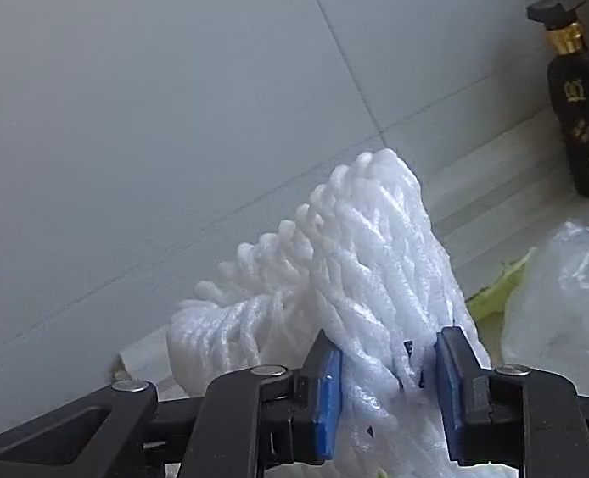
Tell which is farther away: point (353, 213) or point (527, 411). point (353, 213)
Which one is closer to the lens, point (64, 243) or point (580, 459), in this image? point (580, 459)
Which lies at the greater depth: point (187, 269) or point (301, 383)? point (187, 269)
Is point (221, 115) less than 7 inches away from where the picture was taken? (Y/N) N
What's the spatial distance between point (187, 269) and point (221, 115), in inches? around 4.4 inches
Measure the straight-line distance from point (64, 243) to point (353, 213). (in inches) around 13.5 inches
